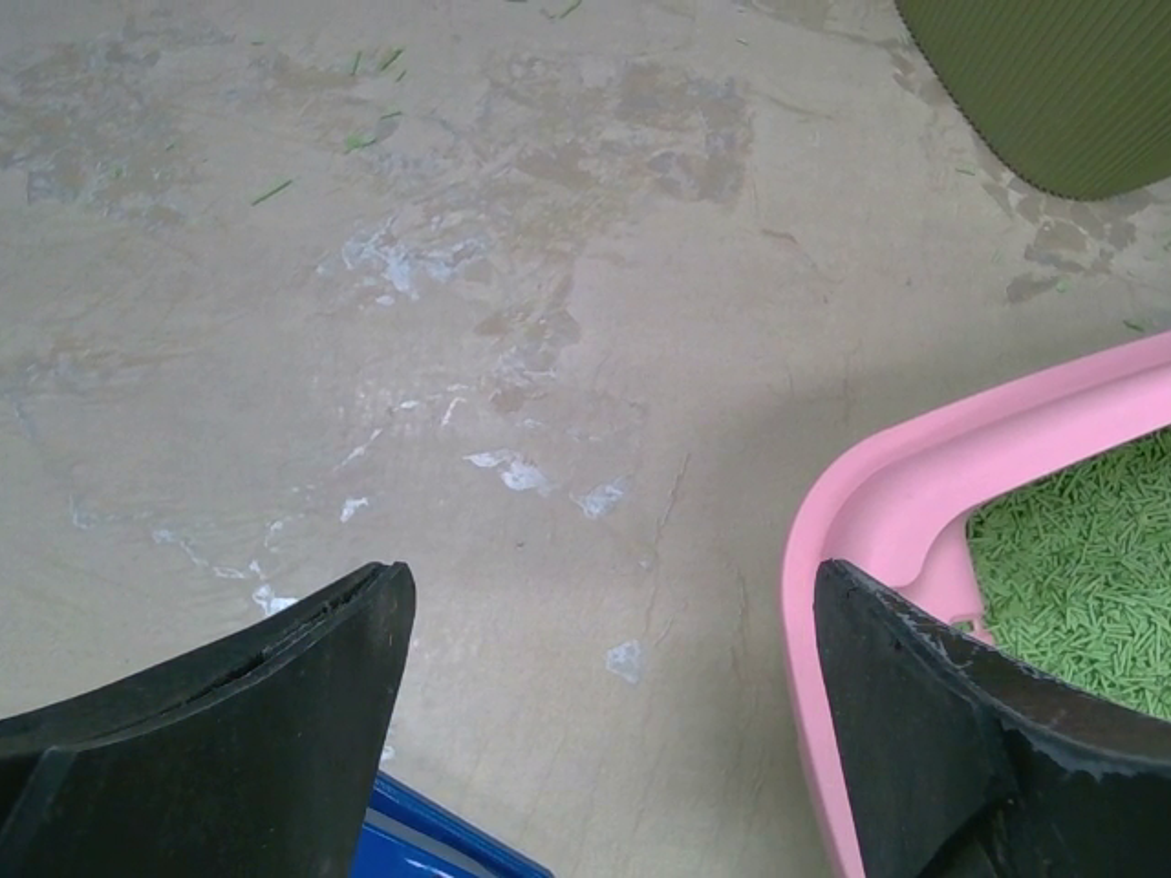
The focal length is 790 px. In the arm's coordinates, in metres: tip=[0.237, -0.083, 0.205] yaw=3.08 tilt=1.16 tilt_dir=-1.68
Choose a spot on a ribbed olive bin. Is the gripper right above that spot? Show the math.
Ribbed olive bin: pixel (1106, 90)
Where the gripper would land: (583, 652)
Gap right in the image ≈ 0.228 m
Gap up in the image ≈ 0.245 m
Image right, in the arm's axes = (cos(yaw), sin(yaw)) = (cos(3.08), sin(3.08)) = (-0.998, 0.062)
Image up, in the arm's axes = (-sin(yaw), cos(yaw)) = (-0.062, -0.998)
Move = gap right * image right + gap up * image up = 0.228 * (-0.998, 0.062) + 0.245 * (-0.062, -0.998) = (-0.243, -0.230) m
Goal = tip + move = (0.237, -0.083) + (-0.243, -0.230) = (-0.006, -0.313) m
Length of the move = sqrt((-0.243)^2 + (-0.230)^2) = 0.335 m
Lined up (within 0.02 m)? 0.335 >= 0.02, so no
